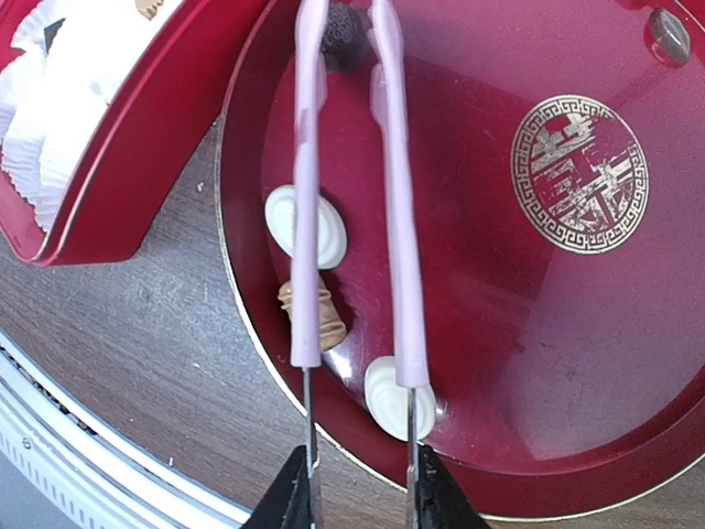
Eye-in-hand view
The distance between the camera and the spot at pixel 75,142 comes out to 15.1 cm.
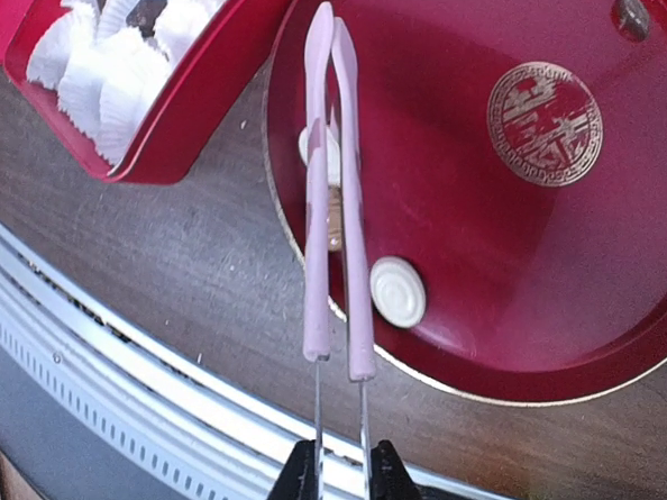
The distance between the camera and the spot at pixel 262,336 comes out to 22.7 cm.
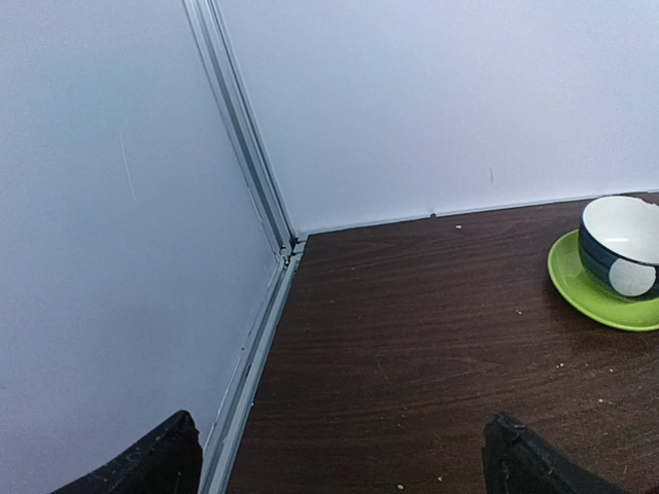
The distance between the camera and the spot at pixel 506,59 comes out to 34.3 cm.
